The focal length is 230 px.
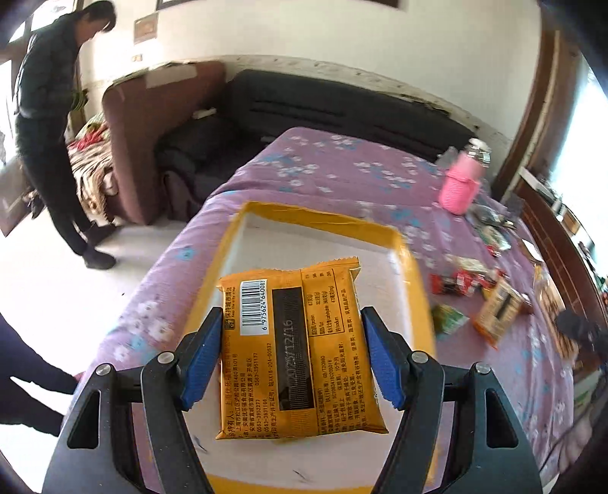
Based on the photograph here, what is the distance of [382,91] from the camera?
1.26 metres

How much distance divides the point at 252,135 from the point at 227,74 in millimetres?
640

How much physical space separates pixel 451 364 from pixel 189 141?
1326 mm

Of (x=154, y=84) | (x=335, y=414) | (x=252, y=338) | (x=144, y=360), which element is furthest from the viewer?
(x=154, y=84)

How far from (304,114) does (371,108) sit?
426 millimetres

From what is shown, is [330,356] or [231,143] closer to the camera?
[330,356]

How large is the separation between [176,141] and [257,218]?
1.05m

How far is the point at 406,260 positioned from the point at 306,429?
0.836ft

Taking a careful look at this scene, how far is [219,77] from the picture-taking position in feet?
4.17

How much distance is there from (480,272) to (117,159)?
1472 millimetres

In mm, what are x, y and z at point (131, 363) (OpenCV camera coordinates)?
(-154, 108, 165)

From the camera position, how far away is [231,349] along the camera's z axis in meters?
0.10

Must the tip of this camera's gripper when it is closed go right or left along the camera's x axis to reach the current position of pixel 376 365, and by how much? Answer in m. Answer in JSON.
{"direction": "right", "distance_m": 0.035}

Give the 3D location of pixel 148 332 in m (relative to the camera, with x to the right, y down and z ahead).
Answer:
(-0.143, 0.082, 0.191)

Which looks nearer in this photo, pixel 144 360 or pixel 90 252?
pixel 144 360

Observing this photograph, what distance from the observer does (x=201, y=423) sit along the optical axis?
0.483 feet

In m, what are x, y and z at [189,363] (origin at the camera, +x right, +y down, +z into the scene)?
(-0.036, 0.040, 0.070)

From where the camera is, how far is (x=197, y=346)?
0.261 feet

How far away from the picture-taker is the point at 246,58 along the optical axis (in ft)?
4.13

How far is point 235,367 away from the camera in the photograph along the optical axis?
9.2cm

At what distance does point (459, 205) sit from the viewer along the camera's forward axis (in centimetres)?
43.1

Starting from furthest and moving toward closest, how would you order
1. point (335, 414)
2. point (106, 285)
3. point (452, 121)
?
point (452, 121), point (106, 285), point (335, 414)

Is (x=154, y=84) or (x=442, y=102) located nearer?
(x=154, y=84)

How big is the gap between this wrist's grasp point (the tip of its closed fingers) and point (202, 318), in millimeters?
109

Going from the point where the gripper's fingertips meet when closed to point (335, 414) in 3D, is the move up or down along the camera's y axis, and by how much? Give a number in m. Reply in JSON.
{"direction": "down", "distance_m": 0.032}

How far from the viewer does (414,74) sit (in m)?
1.11

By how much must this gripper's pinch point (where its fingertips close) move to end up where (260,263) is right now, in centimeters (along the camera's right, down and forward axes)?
(-3.8, -1.8, 14.8)
